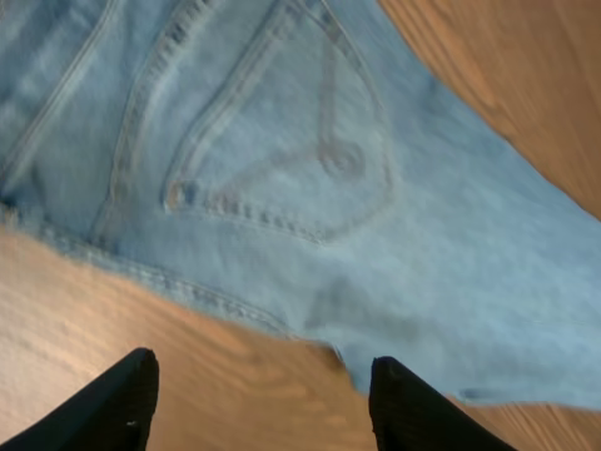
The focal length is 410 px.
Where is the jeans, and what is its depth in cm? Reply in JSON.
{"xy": [224, 143], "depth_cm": 26.7}
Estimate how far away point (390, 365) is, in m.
0.085
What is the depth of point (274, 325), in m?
0.316
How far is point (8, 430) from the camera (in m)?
0.267
